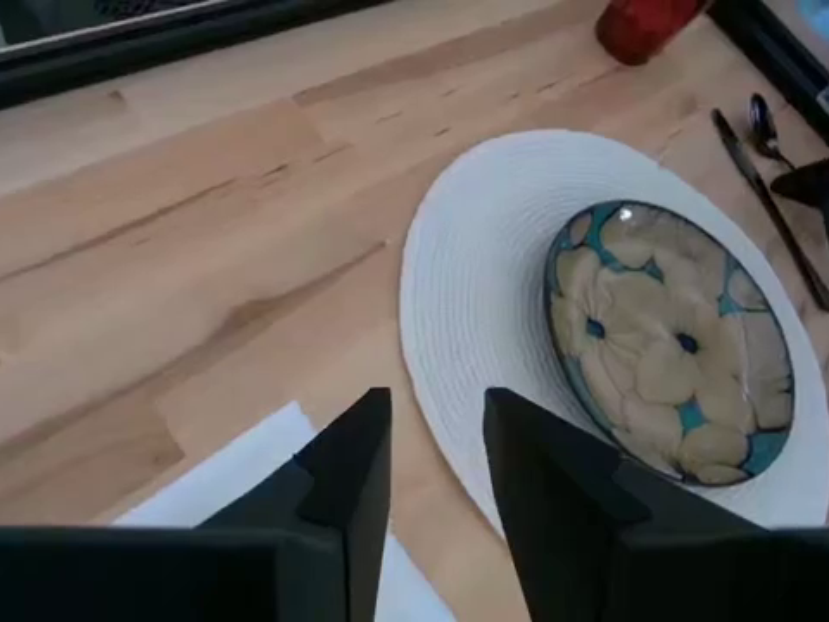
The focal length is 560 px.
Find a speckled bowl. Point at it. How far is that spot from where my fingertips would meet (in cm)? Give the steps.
Where the fingertips would meet: at (439, 414), depth: about 11.0 cm
Speckled bowl: at (665, 330), depth: about 41.8 cm
Ahead = object depth - fingertip depth = 41.8 - 11.0 = 30.8 cm
Right of the fingertips: about 19.9 cm
Down from the fingertips: about -0.8 cm
Total distance = sqrt(ahead^2 + right^2 + down^2) = sqrt(30.8^2 + 19.9^2 + (-0.8)^2) = 36.7 cm
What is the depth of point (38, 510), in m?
0.26
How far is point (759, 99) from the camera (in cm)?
58.6
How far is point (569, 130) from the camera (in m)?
0.48
